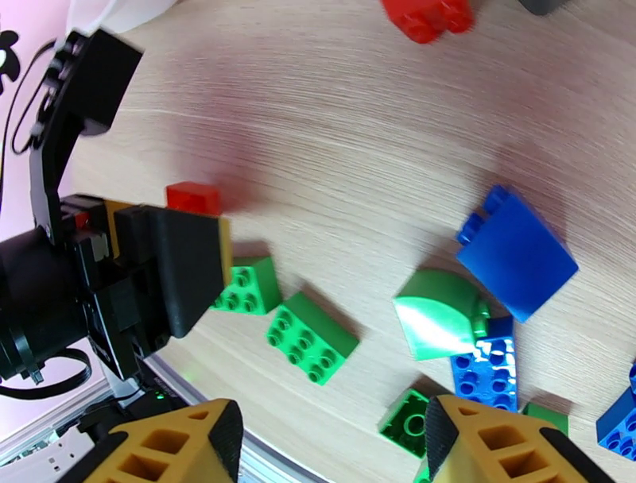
A rangefinder aimed at the green lego @ (308, 336) accidentally measured the blue lego @ (511, 252) instead. Is the resulting reading for the green lego @ (308, 336) too low or too high?
Answer:
too low
To bring the blue lego @ (511, 252) horizontally closer to the green lego @ (308, 336), is moving it rightward in the image the wrong way?
Answer:
yes
Suppose the blue lego @ (511, 252) gets carried past the green lego @ (308, 336) to its far side. Would it go right or left across the image?
Answer:
left
Would an on-camera flash light the green lego @ (308, 336) more strongly than the blue lego @ (511, 252)?
Answer:
no
